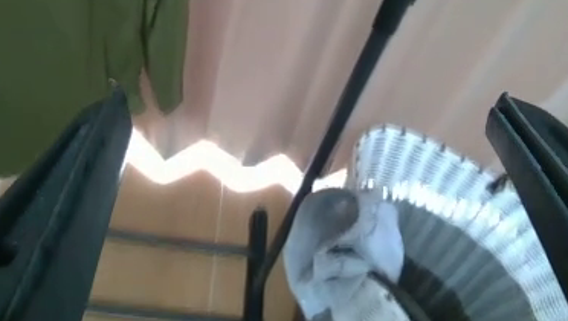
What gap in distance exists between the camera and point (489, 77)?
965 mm

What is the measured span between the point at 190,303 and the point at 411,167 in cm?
48.2

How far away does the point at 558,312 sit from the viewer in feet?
2.52

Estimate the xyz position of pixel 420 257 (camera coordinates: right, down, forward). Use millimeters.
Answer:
(262, 185, 964)

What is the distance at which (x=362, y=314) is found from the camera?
0.67 meters

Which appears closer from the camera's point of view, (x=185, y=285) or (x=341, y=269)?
(x=341, y=269)

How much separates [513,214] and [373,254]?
0.32m

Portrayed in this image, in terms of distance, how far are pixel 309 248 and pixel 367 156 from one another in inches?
10.29

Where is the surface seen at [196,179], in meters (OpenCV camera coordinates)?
(-0.191, 0.041, 1.083)

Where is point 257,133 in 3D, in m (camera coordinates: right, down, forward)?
(-0.063, -0.064, 1.171)

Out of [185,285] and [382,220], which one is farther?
[185,285]

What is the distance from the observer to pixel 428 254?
0.95 metres

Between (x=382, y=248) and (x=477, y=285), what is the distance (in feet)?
1.22

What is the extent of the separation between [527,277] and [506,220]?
3.71 inches

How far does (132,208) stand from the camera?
1009 millimetres

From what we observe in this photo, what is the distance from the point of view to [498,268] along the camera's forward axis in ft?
2.74

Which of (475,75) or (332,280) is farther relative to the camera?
(475,75)

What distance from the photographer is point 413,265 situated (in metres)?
0.98

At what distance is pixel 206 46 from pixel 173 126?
249mm

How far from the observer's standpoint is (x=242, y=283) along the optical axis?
39.17 inches

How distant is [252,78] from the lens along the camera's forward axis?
102.0cm
